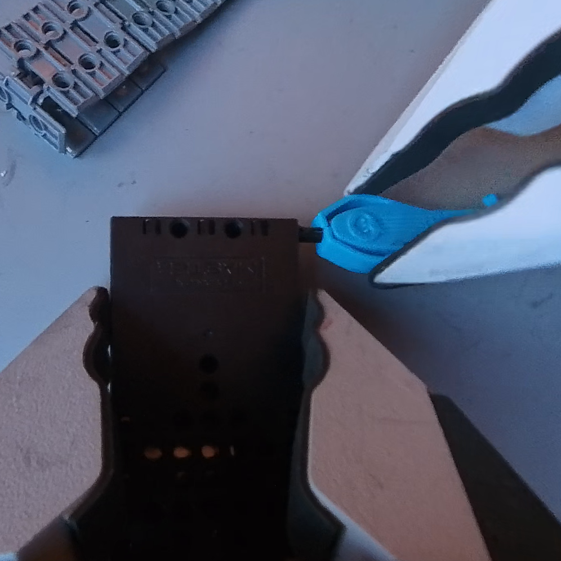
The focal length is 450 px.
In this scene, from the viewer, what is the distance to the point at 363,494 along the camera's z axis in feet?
0.232

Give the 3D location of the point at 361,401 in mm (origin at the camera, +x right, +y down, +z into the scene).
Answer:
(15, 24, 90)

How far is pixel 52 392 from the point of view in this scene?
3.23 inches

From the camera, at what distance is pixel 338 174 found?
0.587 ft

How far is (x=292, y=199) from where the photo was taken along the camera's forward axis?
0.567ft

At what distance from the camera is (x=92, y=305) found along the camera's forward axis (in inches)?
4.43

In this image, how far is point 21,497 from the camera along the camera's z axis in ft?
0.201

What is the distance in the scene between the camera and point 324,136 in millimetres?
181

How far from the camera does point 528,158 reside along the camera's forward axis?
0.197 meters

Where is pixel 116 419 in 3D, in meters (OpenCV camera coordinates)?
(-0.047, 0.039, 0.118)

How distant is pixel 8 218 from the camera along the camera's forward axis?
0.148m

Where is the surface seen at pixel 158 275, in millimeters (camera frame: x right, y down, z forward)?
(-37, -1, 131)
